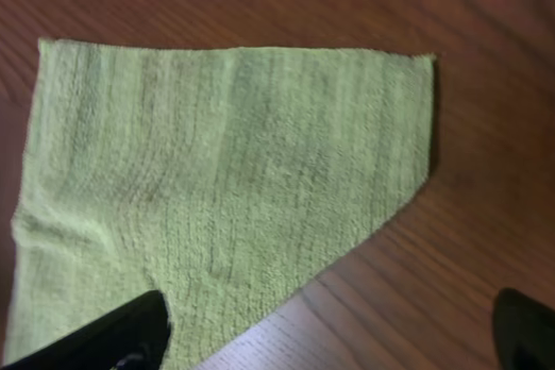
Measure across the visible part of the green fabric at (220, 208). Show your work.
Real span ≈ 20.2 cm
Edges: (213, 352), (228, 50)
Span in pixels = √((228 - 213)² + (352 - 50)²) = 302 px
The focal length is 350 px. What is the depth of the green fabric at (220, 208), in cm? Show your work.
Distance = focal length · real span / span in pixels = 350 · 20.2 / 302 = 23.4 cm
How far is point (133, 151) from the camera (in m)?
0.246
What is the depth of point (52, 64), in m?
0.263
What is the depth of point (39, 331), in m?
0.272
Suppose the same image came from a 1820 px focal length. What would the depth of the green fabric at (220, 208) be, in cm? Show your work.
Distance = focal length · real span / span in pixels = 1820 · 20.2 / 302 = 121.7 cm
